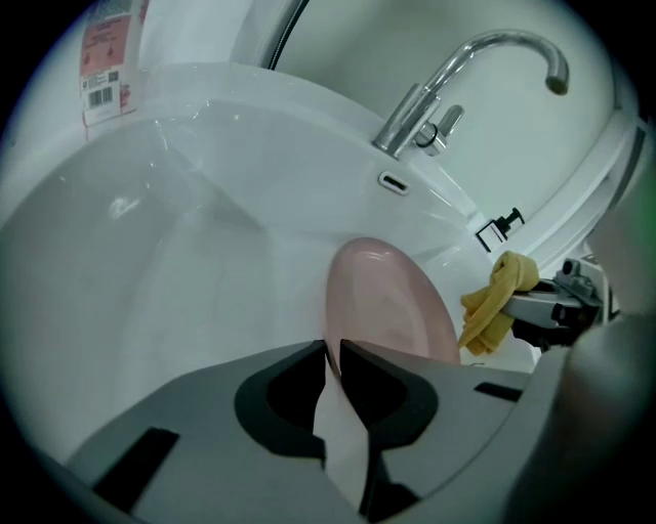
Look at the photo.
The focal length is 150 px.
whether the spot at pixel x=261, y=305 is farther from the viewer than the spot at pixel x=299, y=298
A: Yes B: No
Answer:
B
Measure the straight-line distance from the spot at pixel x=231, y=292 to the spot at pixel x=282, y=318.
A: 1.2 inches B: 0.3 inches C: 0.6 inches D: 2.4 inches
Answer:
D
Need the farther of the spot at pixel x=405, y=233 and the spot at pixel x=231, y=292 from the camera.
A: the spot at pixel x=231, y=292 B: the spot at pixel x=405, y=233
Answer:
B
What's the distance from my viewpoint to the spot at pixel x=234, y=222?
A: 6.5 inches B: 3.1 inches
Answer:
A
